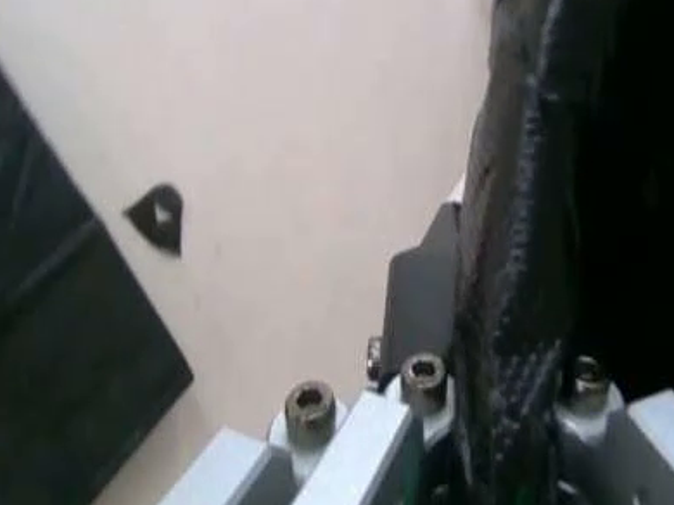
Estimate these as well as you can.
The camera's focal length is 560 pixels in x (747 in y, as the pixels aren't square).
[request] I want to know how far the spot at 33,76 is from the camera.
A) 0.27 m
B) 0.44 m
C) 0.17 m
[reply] B
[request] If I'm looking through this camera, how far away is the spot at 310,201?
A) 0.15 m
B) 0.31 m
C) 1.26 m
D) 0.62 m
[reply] D
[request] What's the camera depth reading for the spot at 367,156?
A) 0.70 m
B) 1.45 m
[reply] A
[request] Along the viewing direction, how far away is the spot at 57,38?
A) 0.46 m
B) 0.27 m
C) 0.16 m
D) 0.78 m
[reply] A
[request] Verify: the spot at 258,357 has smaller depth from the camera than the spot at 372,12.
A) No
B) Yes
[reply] B
